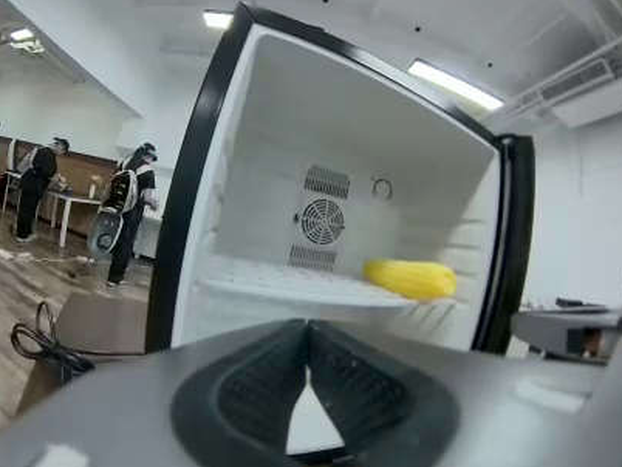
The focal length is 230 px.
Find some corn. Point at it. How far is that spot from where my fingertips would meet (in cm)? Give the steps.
Where the fingertips would meet: pixel (315, 311), depth ≈ 11.0 cm
Corn: pixel (410, 277), depth ≈ 29.0 cm
Forward = object depth − fingertip depth = 29.0 − 11.0 = 18.0 cm
Right of the fingertips ≈ 14.2 cm
Down from the fingertips ≈ 4.5 cm
Distance = √(forward² + right² + down²) = √(18.0² + 14.2² + 4.5²) = 23.4 cm
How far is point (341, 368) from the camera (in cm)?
8.2
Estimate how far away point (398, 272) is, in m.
0.31
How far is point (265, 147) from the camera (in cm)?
40.1
